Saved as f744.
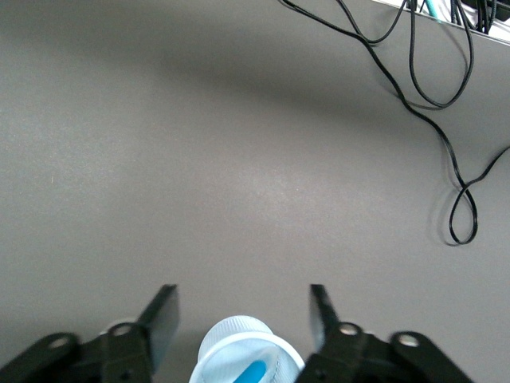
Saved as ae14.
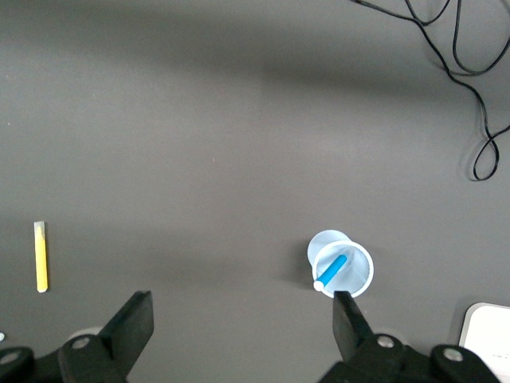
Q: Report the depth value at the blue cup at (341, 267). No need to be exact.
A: Around 0.52 meters.
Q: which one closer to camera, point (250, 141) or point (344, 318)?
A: Point (344, 318).
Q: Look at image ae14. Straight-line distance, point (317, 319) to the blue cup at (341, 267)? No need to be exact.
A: Around 0.12 meters.
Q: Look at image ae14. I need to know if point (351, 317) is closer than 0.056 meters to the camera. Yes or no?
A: No.
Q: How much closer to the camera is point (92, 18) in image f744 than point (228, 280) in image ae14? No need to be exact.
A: 0.20 meters.
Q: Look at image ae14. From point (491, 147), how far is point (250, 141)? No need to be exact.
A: Around 0.41 meters.
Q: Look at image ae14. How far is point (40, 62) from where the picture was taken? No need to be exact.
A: Around 0.54 meters.
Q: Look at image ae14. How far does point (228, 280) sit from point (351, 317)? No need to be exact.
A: Around 0.47 meters.
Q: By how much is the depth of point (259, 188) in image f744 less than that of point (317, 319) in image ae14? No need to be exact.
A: 0.22 meters.
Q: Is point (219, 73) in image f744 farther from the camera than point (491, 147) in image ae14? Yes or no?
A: No.
